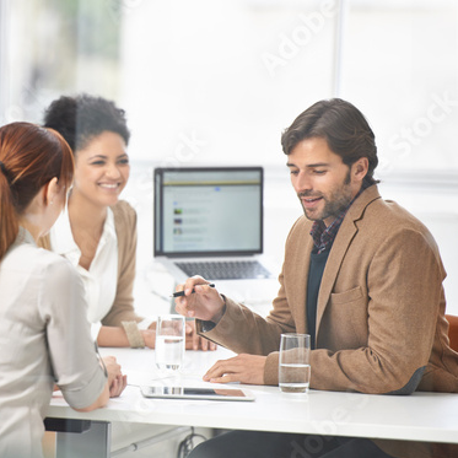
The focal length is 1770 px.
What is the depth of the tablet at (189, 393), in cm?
383.3
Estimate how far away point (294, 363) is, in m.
3.862
